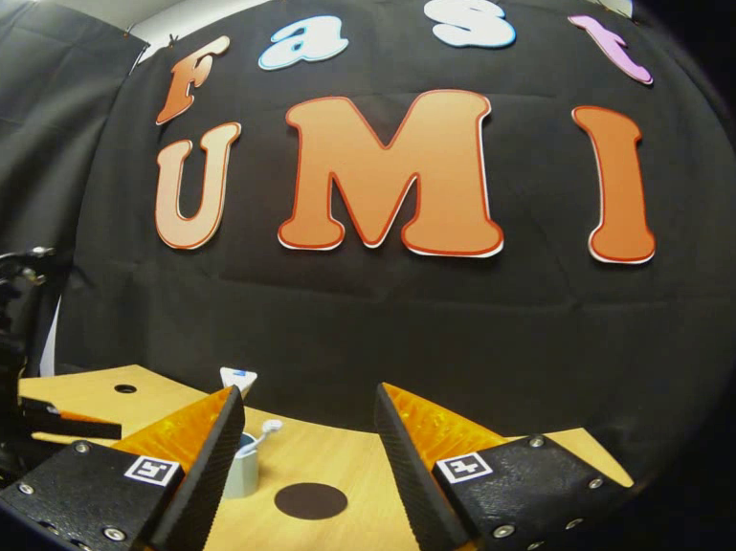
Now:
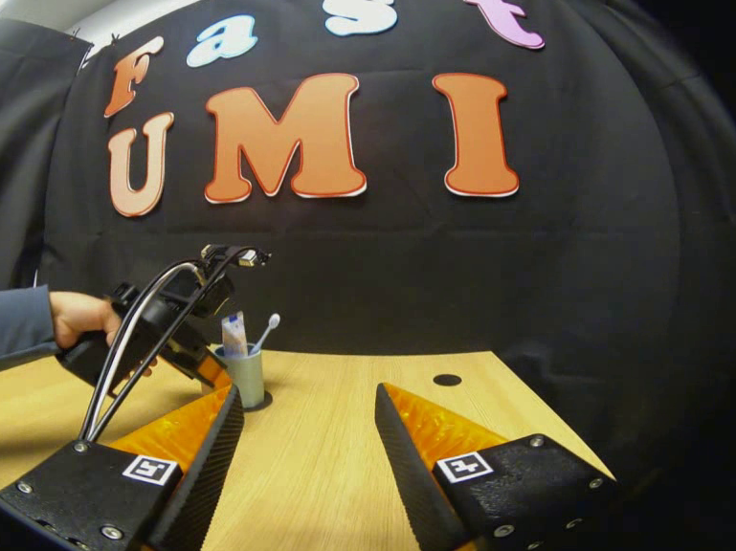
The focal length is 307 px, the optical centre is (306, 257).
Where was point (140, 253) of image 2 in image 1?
[186, 297]
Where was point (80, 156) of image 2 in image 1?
[124, 167]
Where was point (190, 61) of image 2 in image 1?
[264, 63]
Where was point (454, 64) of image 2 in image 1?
[588, 95]
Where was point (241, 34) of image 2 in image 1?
[327, 36]
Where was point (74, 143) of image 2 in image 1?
[118, 151]
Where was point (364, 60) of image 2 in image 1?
[486, 78]
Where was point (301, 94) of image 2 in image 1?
[416, 112]
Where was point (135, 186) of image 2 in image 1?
[186, 211]
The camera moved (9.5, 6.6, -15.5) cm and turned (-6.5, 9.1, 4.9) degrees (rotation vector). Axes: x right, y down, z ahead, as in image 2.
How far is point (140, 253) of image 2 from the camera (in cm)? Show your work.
Match in image 1: (186, 297)
Lens distortion: too large to triangulate
Estimated depth: about 74.7 cm
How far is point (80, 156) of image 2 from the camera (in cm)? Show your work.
Match in image 1: (124, 167)
Lens distortion: too large to triangulate
Estimated depth: about 78.6 cm
